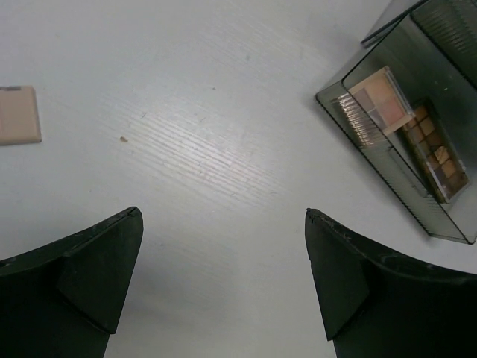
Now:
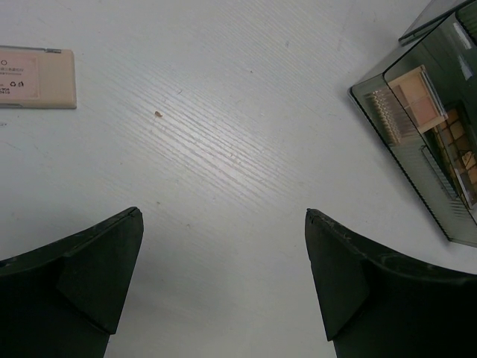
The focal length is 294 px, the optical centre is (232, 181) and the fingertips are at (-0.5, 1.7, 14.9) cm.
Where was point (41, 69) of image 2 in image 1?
[2, 107]
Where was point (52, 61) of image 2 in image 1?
[12, 99]
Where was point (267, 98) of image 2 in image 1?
[232, 113]
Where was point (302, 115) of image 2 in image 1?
[268, 126]
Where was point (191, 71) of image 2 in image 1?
[153, 94]
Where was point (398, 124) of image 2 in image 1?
[365, 126]
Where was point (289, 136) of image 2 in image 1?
[257, 148]
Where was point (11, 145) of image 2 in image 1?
out of view
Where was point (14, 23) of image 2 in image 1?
out of view
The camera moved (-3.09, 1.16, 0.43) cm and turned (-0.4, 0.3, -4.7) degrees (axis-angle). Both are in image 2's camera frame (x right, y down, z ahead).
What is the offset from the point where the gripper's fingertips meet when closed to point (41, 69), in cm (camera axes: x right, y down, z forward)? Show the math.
Same point in image 1: (2, 107)
Lens distortion: small
With the camera's turn undone = (2, 107) rotated by (0.4, -0.3, 4.7) degrees = (6, 86)
Parallax in x = 6 − 41 = -35 px
Pixels from centre = 6 − 232 = -226 px
Depth = (focal length × move right − pixels from centre × move ahead) / parallax = (294 × (-3.09) − (-226) × 0.43) / (-35) = (-908.46 − (-97.18)) / (-35) = -811.28 / (-35) = 23.2 cm
Right of the camera ≈ -15.4 cm
Down from the camera ≈ -9.0 cm
Offset = (right, down, depth) − fingertips = (-15.4, -9.0, 23.2) − (-0.5, 1.7, 14.9) = (-14.9, -10.7, 8.3) cm
Would closing now pinch that exact spot? no
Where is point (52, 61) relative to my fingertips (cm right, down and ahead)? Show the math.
Same point in image 1: (12, 99)
Lens distortion: small
With the camera's turn undone = (12, 99) rotated by (0.4, -0.3, 4.7) degrees = (17, 79)
Parallax in x = 17 − 52 = -35 px
Pixels from centre = 17 − 232 = -215 px
Depth = (focal length × move right − pixels from centre × move ahead) / parallax = (294 × (-3.09) − (-215) × 0.43) / (-35) = (-908.46 − (-92.45)) / (-35) = -816.01 / (-35) = 23.3 cm
Right of the camera ≈ -14.5 cm
Down from the camera ≈ -9.7 cm
Offset = (right, down, depth) − fingertips = (-14.5, -9.7, 23.3) − (-0.5, 1.7, 14.9) = (-14.0, -11.4, 8.4) cm
Would closing now pinch that exact spot? no
